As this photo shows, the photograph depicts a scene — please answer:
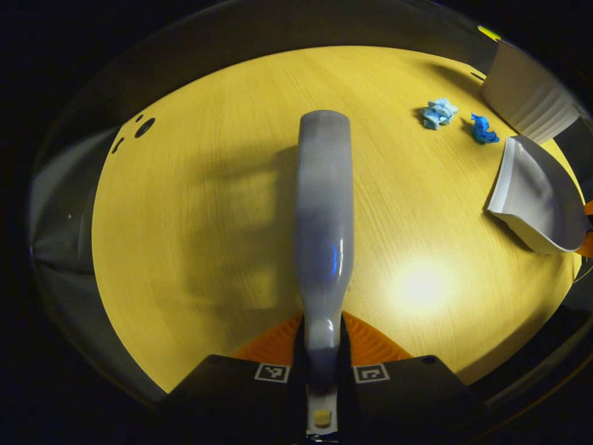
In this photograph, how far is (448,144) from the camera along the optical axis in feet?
0.53

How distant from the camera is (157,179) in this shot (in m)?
0.20

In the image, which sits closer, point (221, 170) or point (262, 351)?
point (262, 351)

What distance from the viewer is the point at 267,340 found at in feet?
0.32

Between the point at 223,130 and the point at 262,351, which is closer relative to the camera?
the point at 262,351

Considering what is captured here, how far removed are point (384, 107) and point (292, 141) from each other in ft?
0.41

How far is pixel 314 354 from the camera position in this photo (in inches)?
3.41

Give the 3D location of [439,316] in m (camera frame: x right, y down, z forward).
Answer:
(0.126, 0.097, 0.124)

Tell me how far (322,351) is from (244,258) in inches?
4.01

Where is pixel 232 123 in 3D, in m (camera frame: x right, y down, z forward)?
(-0.081, -0.133, 0.201)

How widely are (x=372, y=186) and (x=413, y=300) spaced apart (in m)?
0.12

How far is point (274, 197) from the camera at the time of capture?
16.8 centimetres

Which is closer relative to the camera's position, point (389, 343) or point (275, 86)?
point (389, 343)

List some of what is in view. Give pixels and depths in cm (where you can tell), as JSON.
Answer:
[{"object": "dustpan", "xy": [537, 198]}, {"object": "grey broom", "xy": [325, 210]}, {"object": "yellow desktop", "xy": [206, 216], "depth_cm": 17.2}]

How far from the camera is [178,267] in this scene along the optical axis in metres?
0.16

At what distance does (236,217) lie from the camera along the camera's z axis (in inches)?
6.59

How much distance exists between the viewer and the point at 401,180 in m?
0.16

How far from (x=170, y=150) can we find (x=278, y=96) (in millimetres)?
159
